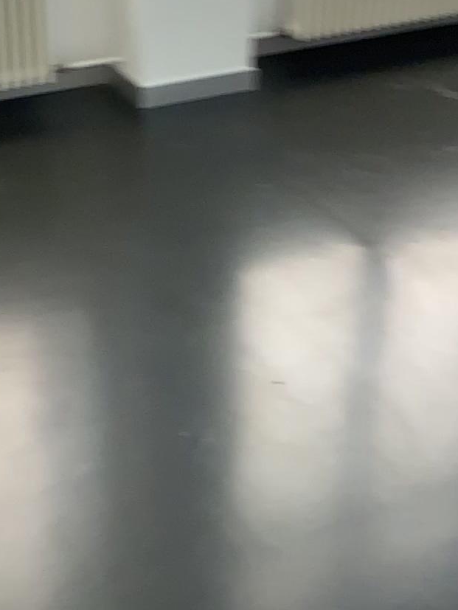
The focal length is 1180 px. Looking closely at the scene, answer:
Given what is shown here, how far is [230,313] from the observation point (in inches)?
118

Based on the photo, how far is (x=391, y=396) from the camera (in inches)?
107

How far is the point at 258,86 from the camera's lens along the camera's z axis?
14.7ft

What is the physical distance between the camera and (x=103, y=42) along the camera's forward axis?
437cm

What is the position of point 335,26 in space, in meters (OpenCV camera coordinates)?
(0.42, -1.10, 4.63)

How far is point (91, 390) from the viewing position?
270 cm

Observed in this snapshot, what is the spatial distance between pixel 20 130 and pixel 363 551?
2.25 metres

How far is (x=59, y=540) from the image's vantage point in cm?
227

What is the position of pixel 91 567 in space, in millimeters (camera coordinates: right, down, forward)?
(-253, 481, 2210)

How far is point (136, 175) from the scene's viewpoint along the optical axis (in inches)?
146

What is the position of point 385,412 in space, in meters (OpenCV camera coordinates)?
(0.34, 0.23, 2.66)

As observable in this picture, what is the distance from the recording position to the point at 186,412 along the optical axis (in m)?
2.64

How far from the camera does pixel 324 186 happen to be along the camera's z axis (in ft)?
12.1
